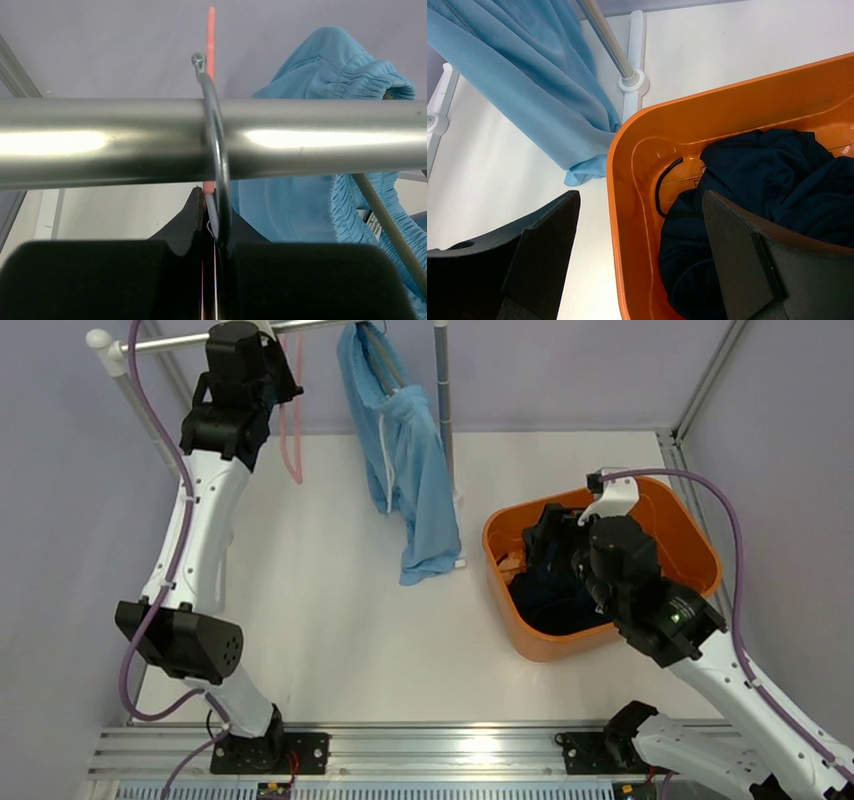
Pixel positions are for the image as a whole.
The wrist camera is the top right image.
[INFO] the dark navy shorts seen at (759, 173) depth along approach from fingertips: 4.6 inches.
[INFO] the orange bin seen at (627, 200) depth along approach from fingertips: 3.5 inches.
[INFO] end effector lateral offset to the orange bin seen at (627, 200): 0.7 inches to the left.
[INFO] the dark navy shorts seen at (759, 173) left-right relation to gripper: Right.
